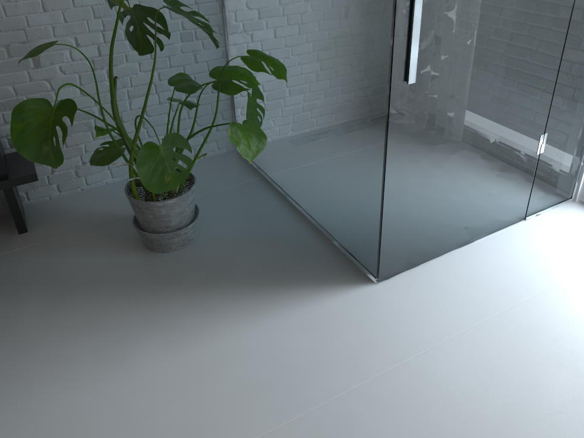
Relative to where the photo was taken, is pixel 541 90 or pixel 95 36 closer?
pixel 541 90

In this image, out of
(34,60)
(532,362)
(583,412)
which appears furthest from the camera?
(34,60)

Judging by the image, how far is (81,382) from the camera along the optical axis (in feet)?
5.79

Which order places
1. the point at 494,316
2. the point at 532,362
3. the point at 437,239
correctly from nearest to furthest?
the point at 532,362 → the point at 494,316 → the point at 437,239

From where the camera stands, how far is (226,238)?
7.86ft

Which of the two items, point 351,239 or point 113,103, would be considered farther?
point 351,239

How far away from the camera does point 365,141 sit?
1.86 m

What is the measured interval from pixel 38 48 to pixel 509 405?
1964mm

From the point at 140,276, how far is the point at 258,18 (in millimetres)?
1264

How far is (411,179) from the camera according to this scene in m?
1.91

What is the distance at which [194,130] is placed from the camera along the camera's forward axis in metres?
2.93

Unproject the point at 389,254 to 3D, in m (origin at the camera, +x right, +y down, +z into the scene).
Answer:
(0.38, 0.14, 2.05)

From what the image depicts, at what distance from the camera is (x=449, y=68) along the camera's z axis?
1.73 m

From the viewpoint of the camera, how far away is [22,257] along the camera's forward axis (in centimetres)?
233

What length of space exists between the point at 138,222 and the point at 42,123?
736mm

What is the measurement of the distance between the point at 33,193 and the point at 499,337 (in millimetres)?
2271

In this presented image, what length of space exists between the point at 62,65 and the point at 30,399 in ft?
4.95

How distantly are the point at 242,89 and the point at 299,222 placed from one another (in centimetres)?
71

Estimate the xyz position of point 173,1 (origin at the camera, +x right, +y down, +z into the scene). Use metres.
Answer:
(-0.44, -0.81, 1.88)

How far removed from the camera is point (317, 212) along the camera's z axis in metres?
2.40

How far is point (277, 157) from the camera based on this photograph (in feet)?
8.60

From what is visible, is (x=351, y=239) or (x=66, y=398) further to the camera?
(x=351, y=239)

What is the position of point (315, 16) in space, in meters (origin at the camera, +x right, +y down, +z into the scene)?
(0.09, -0.76, 1.90)
